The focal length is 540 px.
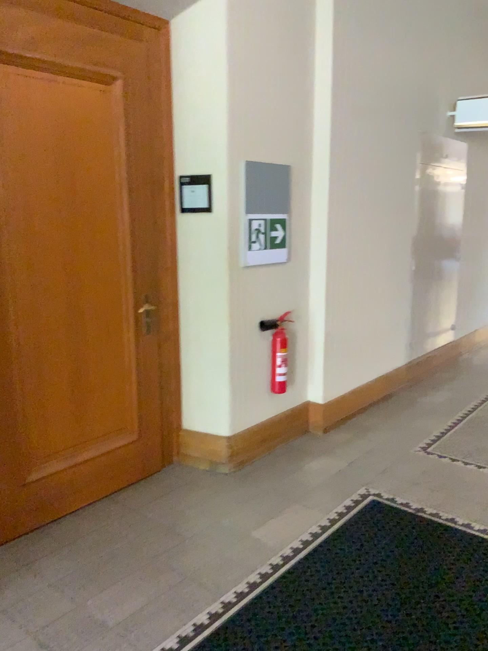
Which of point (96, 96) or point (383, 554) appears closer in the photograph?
point (383, 554)

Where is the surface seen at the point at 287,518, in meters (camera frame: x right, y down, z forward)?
(0.22, 1.01, 2.75)

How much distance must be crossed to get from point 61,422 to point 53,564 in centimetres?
66

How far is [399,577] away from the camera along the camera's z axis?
2.29m

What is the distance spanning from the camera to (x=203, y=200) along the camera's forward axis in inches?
119

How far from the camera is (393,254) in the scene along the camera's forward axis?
4.58 meters

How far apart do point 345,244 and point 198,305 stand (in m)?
1.34

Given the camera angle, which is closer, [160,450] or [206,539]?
[206,539]

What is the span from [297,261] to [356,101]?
4.08 feet

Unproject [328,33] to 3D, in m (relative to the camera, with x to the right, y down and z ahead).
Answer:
(0.53, -1.79, 3.41)

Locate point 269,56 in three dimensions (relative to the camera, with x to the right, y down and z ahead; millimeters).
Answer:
(156, -1548, 3209)

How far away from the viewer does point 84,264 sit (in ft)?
8.97

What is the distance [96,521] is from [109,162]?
182 centimetres

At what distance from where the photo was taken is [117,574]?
2328 millimetres

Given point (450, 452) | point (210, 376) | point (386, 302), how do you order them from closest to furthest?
point (210, 376), point (450, 452), point (386, 302)

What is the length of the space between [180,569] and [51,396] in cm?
102

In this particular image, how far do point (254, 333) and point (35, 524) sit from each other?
1.58 metres

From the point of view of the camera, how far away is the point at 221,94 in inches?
114

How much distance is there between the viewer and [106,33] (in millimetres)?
2699

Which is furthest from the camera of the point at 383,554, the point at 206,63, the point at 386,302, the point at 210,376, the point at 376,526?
the point at 386,302

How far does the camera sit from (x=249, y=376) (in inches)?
133

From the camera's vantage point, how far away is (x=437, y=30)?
4.65 m
